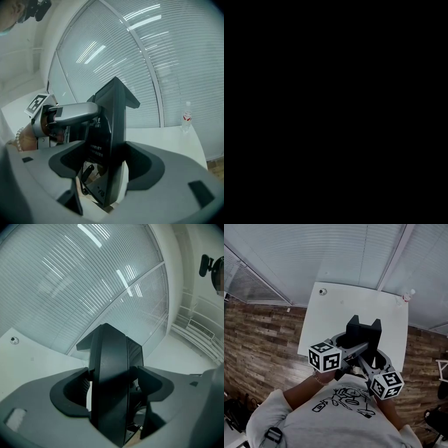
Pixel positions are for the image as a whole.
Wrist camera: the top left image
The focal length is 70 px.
What's the range from the camera to the telephone seen at (108, 132)? Answer in a sentence.
Answer:
The camera is separated from the telephone seen at (108, 132) by 9.8 cm.
Check whether the distance from the camera to the surface at (116, 115) exceeds 17 cm. (Y/N)
Answer:
N.
How far is the surface at (111, 100) from me, looking through this camera? Tell me briefly.
Answer:
The surface at (111, 100) is at a depth of 11.1 cm.
Which would the camera see as farther away: the surface at (111, 129) or the surface at (77, 55)? Answer in a sentence.
Answer:
Checking the surface at (111, 129) against the surface at (77, 55), the farther from the camera turns out to be the surface at (77, 55).
Is the surface at (85, 91) nearer than 30 cm to the camera or not? (Y/N)
Answer:
N.
